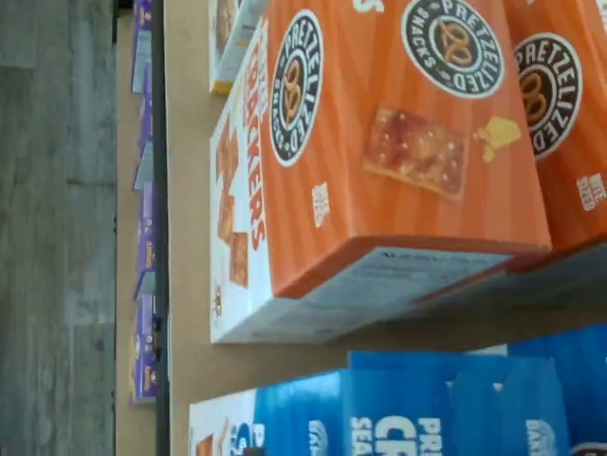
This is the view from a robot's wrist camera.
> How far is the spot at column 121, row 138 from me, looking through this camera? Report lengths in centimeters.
106.8 cm
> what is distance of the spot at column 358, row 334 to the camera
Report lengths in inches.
14.5 in
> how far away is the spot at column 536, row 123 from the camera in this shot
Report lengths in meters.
0.257 m
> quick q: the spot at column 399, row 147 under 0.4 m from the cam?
yes
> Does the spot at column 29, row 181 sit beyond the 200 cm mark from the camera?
no
